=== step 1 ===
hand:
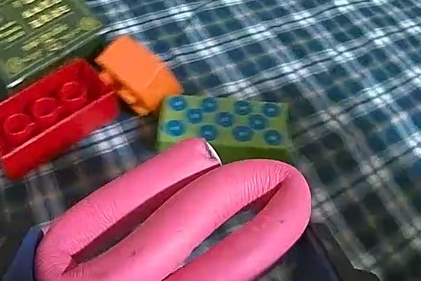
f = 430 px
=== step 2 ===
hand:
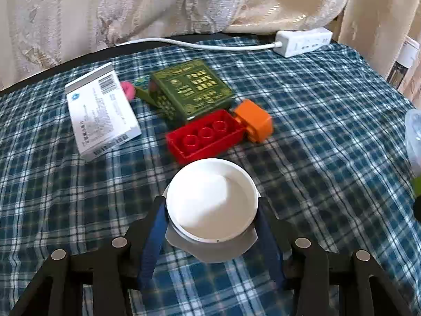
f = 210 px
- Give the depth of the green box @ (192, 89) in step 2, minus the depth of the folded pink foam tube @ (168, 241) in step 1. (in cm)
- 10.3 cm
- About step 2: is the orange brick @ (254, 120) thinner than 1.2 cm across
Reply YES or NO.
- NO
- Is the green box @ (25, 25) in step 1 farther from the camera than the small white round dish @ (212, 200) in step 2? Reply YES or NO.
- YES
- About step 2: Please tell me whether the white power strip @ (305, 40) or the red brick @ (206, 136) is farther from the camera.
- the white power strip
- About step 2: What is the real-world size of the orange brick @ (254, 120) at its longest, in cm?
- about 4.4 cm
